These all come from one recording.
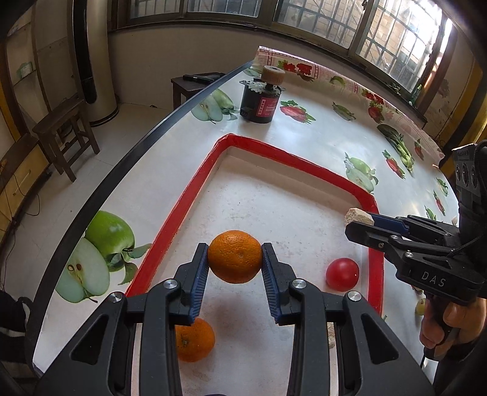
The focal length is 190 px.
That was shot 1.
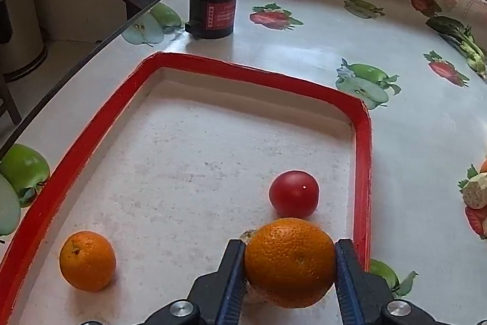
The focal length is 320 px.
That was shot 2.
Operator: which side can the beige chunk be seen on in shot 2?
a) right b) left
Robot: a
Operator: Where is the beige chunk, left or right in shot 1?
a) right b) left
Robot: a
